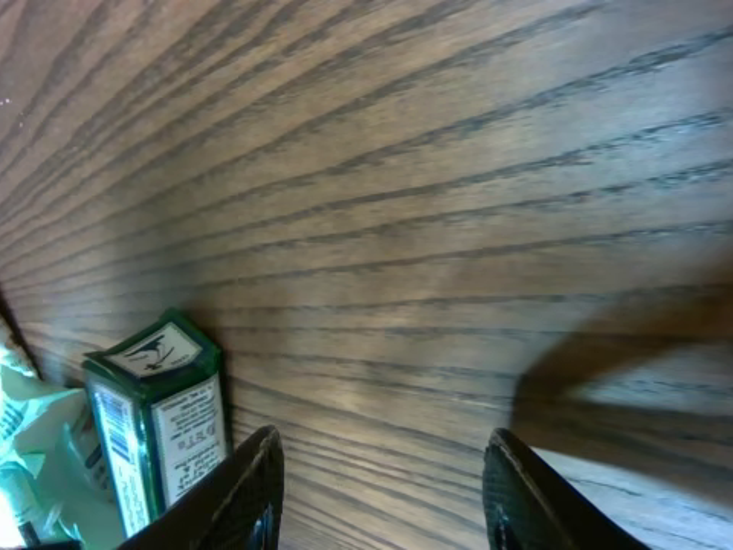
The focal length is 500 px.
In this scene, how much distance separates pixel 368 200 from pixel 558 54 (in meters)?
0.045

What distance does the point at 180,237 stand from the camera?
0.488 feet

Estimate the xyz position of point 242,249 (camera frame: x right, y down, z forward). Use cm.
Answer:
(-3.3, -0.7, 13.3)

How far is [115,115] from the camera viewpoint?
0.148 m

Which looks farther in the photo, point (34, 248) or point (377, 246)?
point (34, 248)

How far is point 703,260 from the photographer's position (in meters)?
0.070

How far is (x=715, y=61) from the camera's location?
0.202 feet

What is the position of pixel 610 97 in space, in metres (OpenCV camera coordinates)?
(0.035, -0.026, 0.070)

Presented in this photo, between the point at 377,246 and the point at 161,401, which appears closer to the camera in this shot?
the point at 377,246

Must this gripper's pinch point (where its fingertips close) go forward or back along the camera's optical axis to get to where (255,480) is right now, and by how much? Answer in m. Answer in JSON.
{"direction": "back", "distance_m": 0.018}

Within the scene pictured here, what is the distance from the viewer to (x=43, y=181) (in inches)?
7.64

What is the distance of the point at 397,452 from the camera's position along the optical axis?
12.4cm

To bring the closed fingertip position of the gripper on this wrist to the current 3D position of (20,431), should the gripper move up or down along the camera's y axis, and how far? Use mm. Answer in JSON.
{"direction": "down", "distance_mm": 29}

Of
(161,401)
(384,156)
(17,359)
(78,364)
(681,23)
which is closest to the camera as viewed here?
(681,23)

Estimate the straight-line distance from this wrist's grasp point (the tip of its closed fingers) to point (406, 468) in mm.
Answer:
33

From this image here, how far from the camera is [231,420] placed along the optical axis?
0.554ft

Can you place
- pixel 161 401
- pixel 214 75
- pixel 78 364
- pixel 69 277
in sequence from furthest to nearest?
pixel 78 364, pixel 69 277, pixel 161 401, pixel 214 75

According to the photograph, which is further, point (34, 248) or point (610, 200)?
point (34, 248)

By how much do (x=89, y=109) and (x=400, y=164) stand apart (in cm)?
11.5

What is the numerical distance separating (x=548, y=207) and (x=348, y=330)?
0.057m

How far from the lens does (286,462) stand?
0.516ft

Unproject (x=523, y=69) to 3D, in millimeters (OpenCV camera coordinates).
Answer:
(24, -32, 76)

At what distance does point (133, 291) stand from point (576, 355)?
153 millimetres

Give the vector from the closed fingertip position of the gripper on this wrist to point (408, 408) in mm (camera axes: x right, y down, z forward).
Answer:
(7, -3, 21)

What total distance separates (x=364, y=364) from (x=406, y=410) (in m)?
0.015

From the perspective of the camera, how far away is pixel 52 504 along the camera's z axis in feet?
0.670

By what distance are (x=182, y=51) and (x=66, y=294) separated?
145 millimetres
